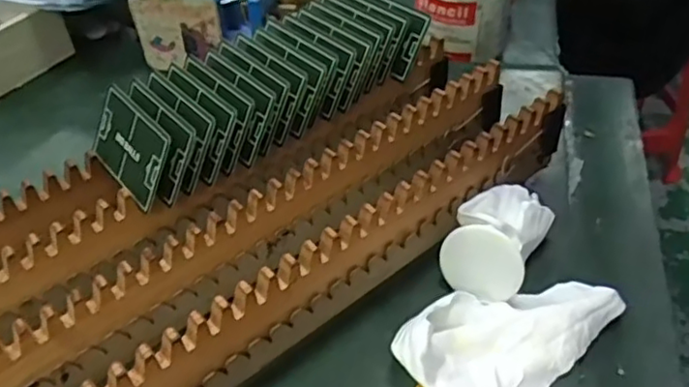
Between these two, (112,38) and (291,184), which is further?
(112,38)

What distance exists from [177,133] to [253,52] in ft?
0.311

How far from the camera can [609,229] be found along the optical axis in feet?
1.496

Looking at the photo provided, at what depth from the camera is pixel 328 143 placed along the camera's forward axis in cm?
46.5

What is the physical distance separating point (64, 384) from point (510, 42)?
54.7 centimetres

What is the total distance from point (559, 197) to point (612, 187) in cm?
5.4

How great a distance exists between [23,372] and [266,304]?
0.411ft

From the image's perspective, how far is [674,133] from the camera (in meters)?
1.538

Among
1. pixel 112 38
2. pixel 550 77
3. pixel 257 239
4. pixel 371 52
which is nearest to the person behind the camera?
pixel 257 239

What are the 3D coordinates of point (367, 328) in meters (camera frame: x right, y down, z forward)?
(0.014, 0.084, 0.393)

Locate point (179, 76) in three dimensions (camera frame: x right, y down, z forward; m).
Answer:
(-0.110, -0.078, 0.419)

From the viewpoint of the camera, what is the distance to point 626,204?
1.572 ft

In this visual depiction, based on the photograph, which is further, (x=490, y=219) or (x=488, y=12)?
(x=488, y=12)

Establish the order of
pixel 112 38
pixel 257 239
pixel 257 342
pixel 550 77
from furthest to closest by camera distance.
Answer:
pixel 112 38 → pixel 550 77 → pixel 257 239 → pixel 257 342

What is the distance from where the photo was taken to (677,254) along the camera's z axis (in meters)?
1.383

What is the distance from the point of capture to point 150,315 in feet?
1.163

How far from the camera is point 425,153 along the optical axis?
1.481 ft

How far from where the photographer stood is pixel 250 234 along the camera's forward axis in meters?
0.379

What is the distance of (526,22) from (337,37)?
1.144ft

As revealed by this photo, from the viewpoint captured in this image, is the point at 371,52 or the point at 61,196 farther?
the point at 371,52

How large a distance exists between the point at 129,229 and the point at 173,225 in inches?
1.13

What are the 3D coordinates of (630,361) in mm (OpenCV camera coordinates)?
(172, 101, 378)

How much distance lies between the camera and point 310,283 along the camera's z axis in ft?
1.140
